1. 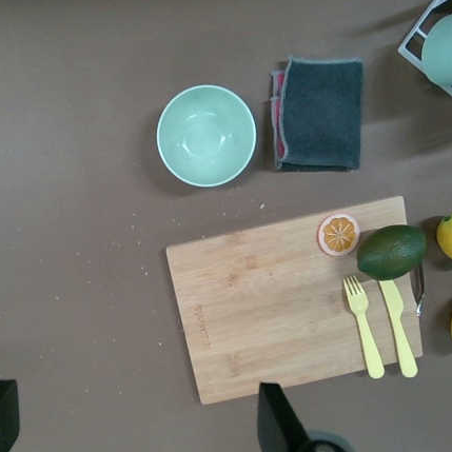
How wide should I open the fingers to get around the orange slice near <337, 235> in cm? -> 5.7 centimetres
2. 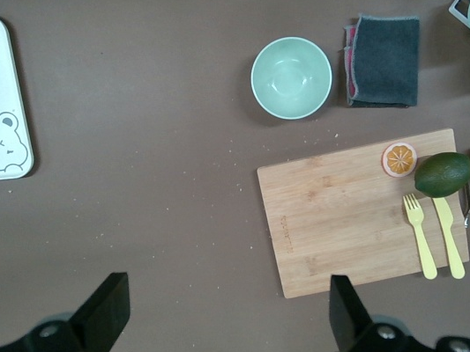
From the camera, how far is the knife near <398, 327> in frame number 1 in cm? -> 57.1 centimetres
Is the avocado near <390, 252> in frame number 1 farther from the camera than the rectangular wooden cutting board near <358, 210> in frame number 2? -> no
